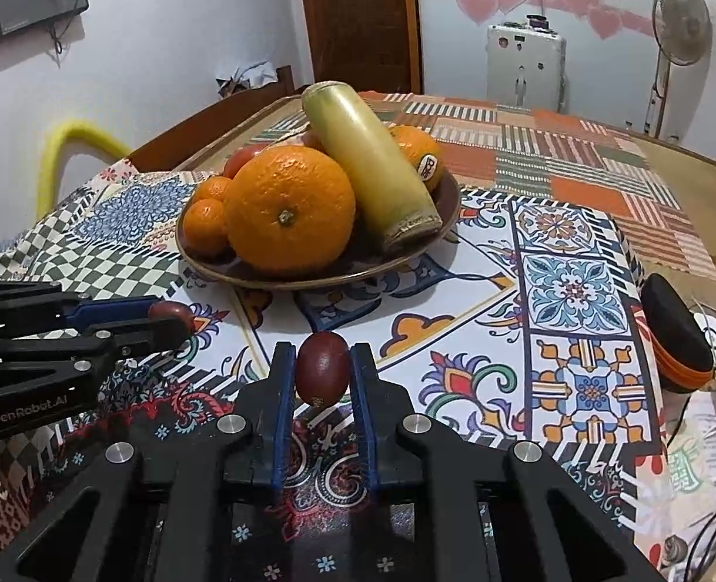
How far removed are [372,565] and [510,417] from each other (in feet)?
0.268

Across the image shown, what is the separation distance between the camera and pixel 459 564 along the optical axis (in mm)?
45

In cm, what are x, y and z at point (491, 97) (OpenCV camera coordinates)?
(65.5, -89.1, 146.5)

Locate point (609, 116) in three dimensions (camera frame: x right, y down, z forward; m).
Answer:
(1.453, -0.928, 1.508)

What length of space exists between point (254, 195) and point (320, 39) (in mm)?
2832

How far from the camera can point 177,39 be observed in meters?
1.278

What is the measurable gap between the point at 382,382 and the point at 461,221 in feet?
0.580

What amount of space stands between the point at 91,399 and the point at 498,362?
0.562ft

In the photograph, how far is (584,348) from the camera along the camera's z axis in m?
0.159

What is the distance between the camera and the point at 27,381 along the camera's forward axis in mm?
81

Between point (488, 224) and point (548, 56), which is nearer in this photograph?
point (488, 224)

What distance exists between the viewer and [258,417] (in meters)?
0.084

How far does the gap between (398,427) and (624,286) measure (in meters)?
0.194

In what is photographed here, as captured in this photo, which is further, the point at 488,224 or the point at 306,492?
the point at 488,224

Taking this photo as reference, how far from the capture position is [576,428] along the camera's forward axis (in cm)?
13.0

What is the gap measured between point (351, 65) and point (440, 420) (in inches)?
111.33

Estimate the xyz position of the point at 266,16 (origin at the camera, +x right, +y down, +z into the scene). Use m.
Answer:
(-0.571, -1.842, 1.879)

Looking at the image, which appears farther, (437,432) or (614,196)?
(614,196)

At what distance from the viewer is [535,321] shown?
0.176 meters

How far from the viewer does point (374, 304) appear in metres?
0.193

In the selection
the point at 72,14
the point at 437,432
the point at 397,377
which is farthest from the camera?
the point at 72,14

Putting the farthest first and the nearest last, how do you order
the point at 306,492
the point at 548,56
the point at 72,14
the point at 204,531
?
the point at 548,56
the point at 72,14
the point at 306,492
the point at 204,531

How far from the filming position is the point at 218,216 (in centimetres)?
19.0
